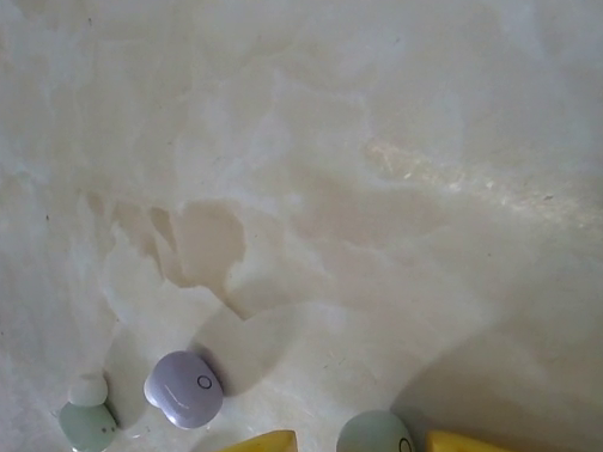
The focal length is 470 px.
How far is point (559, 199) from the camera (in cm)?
7.5
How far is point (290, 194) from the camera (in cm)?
10.6
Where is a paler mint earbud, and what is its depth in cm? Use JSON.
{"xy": [89, 421], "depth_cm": 16.0}
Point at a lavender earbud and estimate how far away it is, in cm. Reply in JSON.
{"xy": [184, 388], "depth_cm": 12.2}
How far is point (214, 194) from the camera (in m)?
0.120
